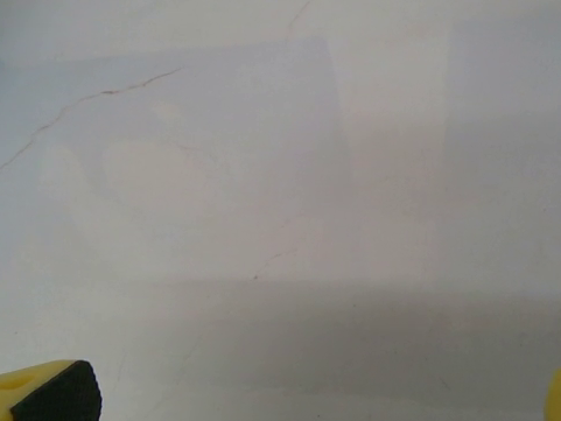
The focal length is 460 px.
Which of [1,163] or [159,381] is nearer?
[159,381]

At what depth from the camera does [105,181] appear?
23.0cm

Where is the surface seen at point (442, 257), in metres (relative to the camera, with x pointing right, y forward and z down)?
(0.059, 0.163, 0.017)

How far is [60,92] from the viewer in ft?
0.94

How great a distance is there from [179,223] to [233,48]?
0.12 metres

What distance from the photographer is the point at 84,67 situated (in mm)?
298

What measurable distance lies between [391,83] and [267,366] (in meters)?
0.15

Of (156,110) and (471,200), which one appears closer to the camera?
(471,200)

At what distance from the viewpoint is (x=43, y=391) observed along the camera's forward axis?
81 mm

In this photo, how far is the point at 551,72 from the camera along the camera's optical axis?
203mm

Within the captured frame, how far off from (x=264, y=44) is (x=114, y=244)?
14.2cm

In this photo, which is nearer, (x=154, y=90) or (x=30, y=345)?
(x=30, y=345)

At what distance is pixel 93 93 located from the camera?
27.8 cm

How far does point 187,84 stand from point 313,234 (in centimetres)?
13.0

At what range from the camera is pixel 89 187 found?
230mm

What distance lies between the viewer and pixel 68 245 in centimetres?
21.1

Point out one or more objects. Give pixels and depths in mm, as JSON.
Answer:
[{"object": "table", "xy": [327, 177], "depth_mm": 198}]

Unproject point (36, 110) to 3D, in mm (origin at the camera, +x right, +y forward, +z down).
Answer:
(-144, 282, -59)
